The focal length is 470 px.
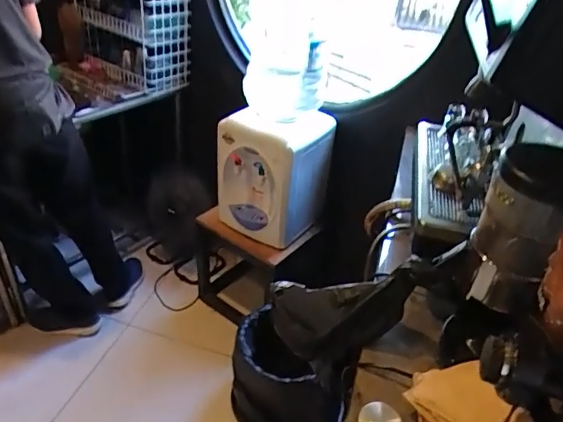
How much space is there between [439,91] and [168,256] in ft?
4.565

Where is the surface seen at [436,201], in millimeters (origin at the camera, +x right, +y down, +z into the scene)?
(272, -16, 821)

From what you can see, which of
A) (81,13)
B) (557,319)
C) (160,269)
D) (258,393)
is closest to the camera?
(557,319)

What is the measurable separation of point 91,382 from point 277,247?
83.6 centimetres

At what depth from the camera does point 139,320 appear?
1919mm

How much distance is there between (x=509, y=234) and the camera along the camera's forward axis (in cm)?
62.4

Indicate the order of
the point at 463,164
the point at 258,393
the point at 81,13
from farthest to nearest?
the point at 81,13
the point at 258,393
the point at 463,164

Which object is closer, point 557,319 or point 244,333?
point 557,319

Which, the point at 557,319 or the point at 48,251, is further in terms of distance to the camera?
the point at 48,251

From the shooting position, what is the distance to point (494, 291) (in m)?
0.643

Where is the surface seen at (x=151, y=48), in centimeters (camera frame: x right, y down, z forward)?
(-46.8, -58.2, 168.1)

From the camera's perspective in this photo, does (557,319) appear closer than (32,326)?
Yes

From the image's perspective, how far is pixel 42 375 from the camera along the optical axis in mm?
1859

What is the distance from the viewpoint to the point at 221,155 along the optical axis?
1.665 meters

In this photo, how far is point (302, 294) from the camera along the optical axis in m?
0.789

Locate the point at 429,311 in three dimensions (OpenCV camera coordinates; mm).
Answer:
(268, 182, 847)

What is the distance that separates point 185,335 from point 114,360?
10.94 inches

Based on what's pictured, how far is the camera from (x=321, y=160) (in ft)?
5.675

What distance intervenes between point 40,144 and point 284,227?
790 millimetres

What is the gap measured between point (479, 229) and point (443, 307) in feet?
0.818

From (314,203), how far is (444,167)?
103.4cm

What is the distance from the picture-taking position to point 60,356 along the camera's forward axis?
183.6 cm

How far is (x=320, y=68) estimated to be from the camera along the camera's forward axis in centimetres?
149.3
